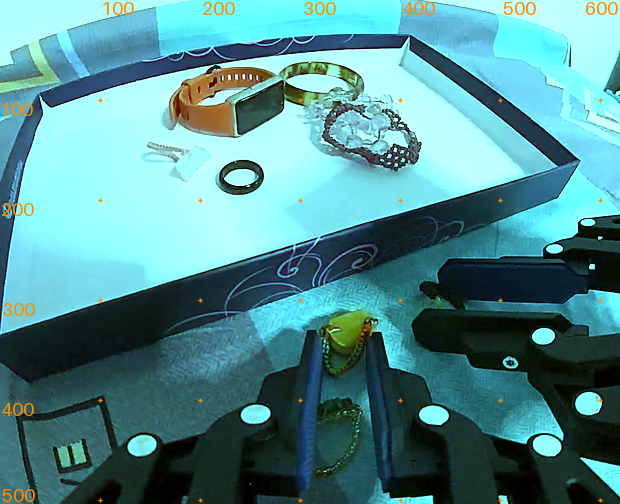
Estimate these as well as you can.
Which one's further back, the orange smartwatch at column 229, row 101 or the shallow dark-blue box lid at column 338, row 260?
Of the orange smartwatch at column 229, row 101 and the shallow dark-blue box lid at column 338, row 260, the one with the larger depth is the orange smartwatch.

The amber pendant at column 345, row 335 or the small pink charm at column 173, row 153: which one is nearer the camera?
Of the amber pendant at column 345, row 335 and the small pink charm at column 173, row 153, the shallower in depth is the amber pendant.

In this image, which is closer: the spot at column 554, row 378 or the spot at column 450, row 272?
Measured from the camera, the closer of the spot at column 554, row 378 and the spot at column 450, row 272 is the spot at column 554, row 378.

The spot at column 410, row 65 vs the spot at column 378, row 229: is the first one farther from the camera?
yes

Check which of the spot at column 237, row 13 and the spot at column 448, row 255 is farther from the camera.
Of the spot at column 237, row 13 and the spot at column 448, row 255, the more distant from the viewpoint is the spot at column 237, row 13.

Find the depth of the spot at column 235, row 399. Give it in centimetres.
The range from the camera to the spot at column 235, row 399 is 11.5 centimetres.

